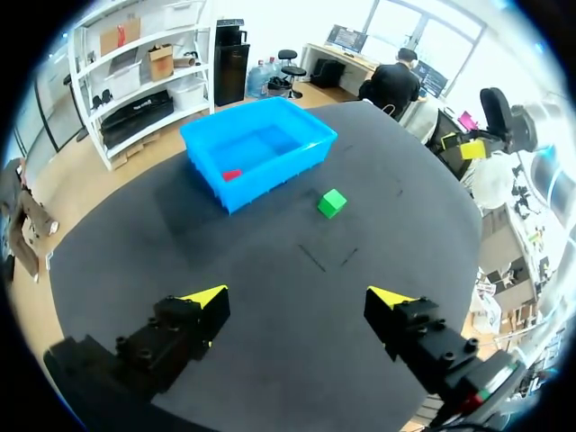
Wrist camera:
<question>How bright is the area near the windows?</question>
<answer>Very bright, partly overexposed</answer>
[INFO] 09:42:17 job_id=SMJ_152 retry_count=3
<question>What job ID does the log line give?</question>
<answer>SMJ_152</answer>
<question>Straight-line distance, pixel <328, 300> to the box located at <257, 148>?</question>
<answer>11.5 inches</answer>
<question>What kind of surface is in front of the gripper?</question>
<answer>A dark grey tabletop</answer>
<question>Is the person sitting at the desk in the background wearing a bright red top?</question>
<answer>No, the top is black</answer>
